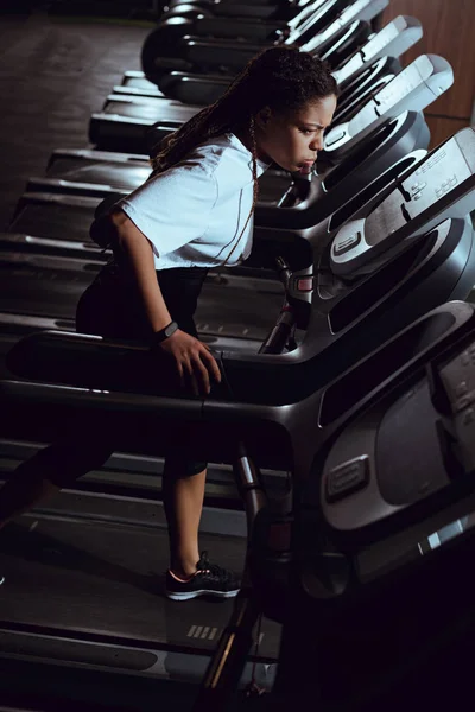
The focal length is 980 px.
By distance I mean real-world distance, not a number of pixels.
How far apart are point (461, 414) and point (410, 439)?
99mm

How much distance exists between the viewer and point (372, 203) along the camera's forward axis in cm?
268

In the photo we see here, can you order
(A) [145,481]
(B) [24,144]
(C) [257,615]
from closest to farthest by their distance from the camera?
1. (C) [257,615]
2. (A) [145,481]
3. (B) [24,144]

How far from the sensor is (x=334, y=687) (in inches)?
47.3

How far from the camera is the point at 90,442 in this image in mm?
1961

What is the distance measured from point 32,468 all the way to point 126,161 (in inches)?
116

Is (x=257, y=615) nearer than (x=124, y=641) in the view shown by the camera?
Yes

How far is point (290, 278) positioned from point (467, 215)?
2.18ft

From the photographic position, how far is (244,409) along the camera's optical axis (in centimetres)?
188

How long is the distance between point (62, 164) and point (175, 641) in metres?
3.15

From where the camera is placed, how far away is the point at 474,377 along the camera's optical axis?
1353 millimetres

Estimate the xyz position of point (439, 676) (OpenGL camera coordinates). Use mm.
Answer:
(220, -349, -1062)

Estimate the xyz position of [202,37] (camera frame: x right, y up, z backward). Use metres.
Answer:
(-0.22, 2.01, -6.16)

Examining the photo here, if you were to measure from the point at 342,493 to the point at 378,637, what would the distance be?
0.25 m

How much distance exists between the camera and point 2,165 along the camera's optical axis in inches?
203

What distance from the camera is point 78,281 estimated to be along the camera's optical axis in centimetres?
346

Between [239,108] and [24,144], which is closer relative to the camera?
[239,108]

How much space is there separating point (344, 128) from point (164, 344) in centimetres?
212

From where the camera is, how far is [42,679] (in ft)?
5.90

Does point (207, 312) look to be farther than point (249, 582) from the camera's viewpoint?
Yes

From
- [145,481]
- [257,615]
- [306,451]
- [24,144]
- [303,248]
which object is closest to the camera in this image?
[257,615]

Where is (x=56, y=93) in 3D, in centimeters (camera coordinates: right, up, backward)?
(-123, 178, -664)

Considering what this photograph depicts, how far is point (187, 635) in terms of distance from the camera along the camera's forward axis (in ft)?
6.45
